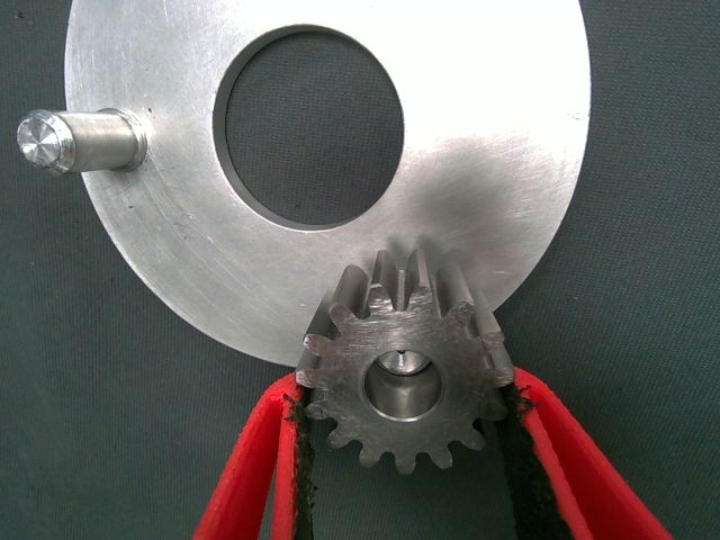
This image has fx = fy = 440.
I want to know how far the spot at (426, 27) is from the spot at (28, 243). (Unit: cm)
13.6

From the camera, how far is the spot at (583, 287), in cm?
11.6

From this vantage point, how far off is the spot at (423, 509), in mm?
149

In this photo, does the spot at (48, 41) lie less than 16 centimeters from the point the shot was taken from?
Yes

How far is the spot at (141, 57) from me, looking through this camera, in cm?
10.9

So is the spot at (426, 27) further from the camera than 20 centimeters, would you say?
No

